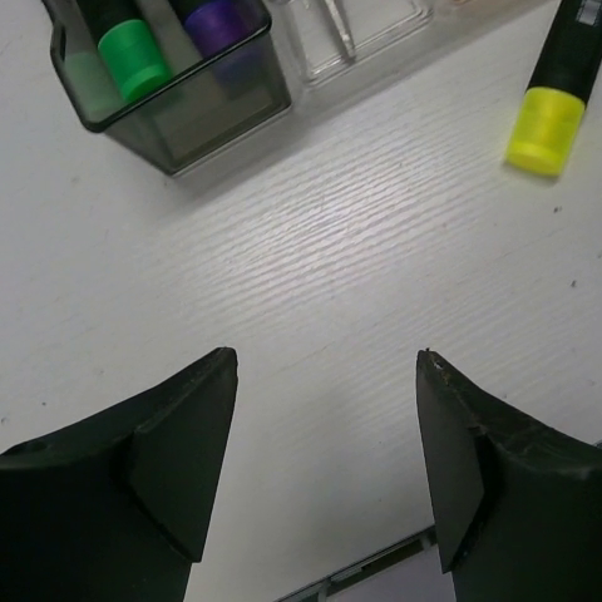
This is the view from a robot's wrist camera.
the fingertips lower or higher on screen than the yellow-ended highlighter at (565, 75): lower
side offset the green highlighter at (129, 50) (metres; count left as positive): +0.10
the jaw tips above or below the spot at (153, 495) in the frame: above
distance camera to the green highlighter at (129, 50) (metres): 0.23
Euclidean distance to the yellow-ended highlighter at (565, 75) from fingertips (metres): 0.17
